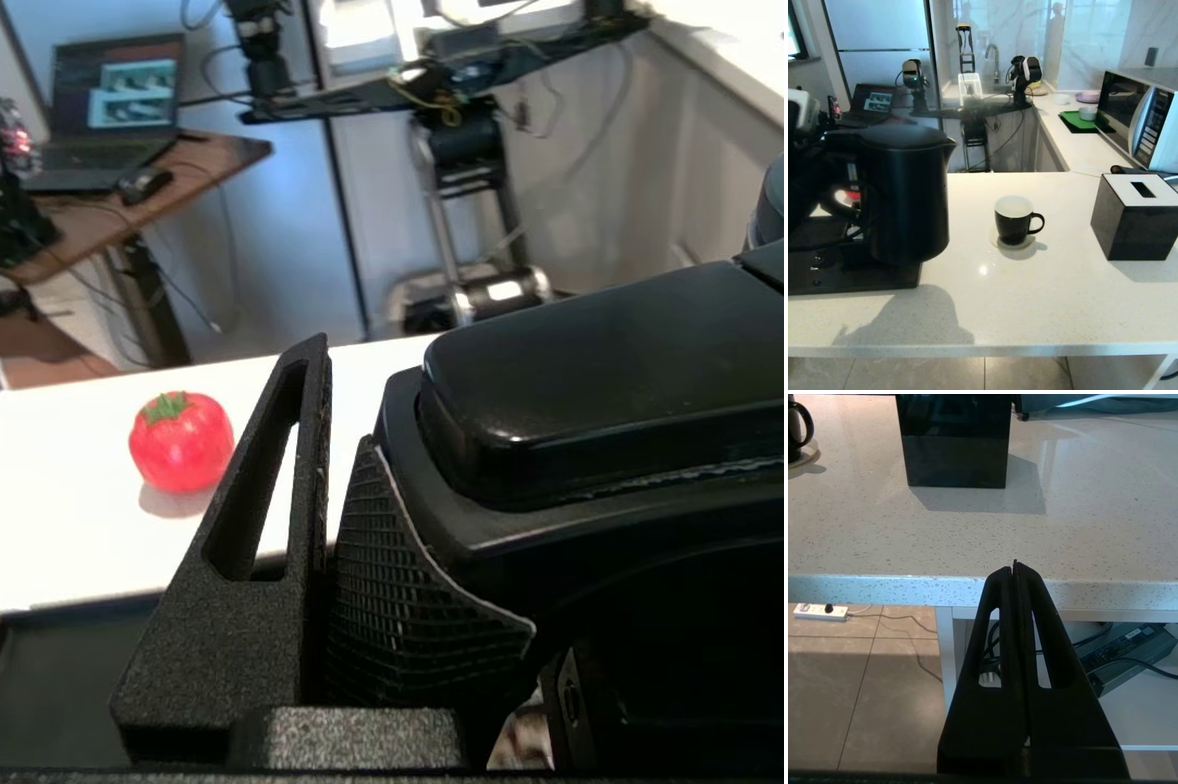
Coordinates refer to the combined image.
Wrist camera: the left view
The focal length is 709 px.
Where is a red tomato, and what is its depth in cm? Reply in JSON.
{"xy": [180, 440], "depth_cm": 50.7}
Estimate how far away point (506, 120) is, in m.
1.51
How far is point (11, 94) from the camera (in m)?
1.64
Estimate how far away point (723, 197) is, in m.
1.14
